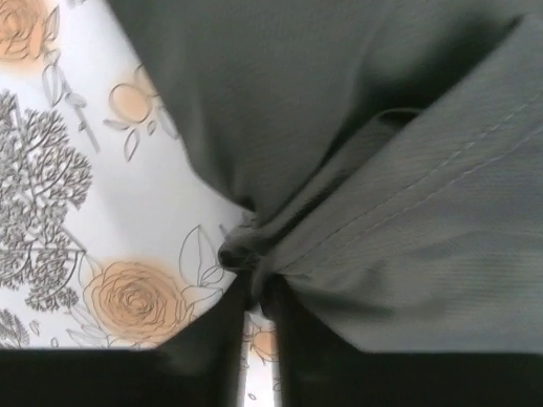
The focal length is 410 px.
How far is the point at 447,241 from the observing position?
122 millimetres

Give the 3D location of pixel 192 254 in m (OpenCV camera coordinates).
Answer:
(-0.029, 0.019, 0.148)

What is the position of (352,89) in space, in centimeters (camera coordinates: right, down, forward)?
(2.1, -2.9, 10.8)

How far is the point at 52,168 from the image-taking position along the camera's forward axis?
5.40 inches

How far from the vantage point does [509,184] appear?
0.100m

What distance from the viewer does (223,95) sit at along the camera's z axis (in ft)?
0.370

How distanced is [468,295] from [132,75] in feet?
0.415

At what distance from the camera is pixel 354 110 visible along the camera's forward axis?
4.35 inches

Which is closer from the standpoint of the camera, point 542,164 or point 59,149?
point 542,164

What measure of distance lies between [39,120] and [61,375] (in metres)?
0.121

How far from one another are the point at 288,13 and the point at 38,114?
0.085m

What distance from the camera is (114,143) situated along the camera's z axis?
0.133 meters

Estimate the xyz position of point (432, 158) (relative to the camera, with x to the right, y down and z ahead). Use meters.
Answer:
(0.037, -0.010, 0.096)

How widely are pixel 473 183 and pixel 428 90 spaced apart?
0.027 meters

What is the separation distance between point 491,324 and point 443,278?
2.8 cm

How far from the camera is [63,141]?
0.133 m

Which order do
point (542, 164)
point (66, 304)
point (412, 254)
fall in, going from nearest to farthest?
point (542, 164)
point (412, 254)
point (66, 304)

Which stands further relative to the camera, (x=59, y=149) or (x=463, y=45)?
(x=59, y=149)

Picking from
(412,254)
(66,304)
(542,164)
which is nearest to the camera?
(542,164)

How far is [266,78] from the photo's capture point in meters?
0.108

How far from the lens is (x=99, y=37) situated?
0.393 feet

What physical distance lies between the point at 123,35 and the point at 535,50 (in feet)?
0.336
